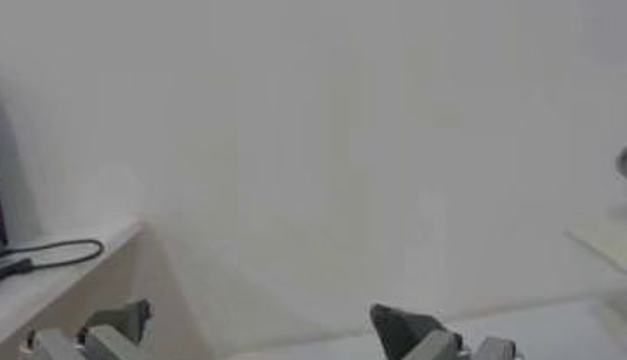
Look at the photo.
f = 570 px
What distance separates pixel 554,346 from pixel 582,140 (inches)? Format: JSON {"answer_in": 9.2}
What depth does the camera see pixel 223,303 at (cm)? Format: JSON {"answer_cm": 76.4}
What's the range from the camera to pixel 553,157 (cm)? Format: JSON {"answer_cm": 69.8}
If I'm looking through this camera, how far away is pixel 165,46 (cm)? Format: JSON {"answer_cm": 71.7}
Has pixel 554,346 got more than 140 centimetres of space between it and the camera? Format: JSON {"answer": false}
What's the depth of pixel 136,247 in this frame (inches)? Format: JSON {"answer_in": 30.1}
